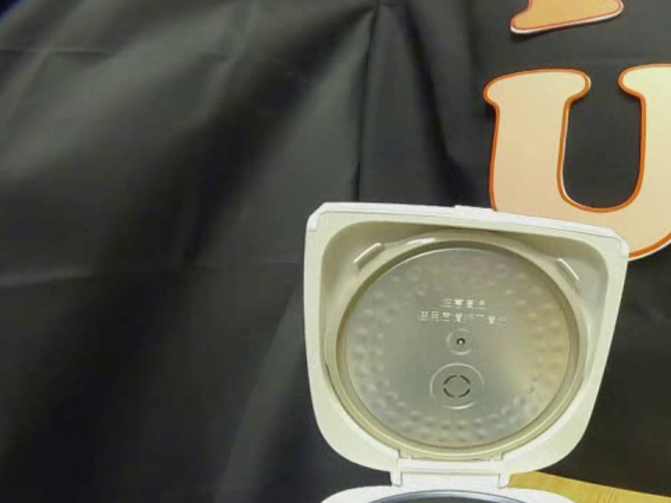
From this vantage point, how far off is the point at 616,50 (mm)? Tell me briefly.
The point at 616,50 sits 492mm from the camera.
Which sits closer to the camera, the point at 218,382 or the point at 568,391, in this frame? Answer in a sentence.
Between the point at 568,391 and the point at 218,382, the nearer to the camera turns out to be the point at 568,391.
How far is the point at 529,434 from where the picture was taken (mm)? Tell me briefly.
From the lens, the point at 529,434 is about 329mm away.
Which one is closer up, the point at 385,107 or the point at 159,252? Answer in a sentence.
Of the point at 385,107 and the point at 159,252, nearest the camera position is the point at 159,252.
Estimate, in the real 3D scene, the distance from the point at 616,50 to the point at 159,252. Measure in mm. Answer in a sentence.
Measured point to point, the point at 616,50 and the point at 159,252 are 728mm apart.
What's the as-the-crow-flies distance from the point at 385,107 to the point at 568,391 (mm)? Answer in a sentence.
The distance of the point at 385,107 from the point at 568,391 is about 734mm.
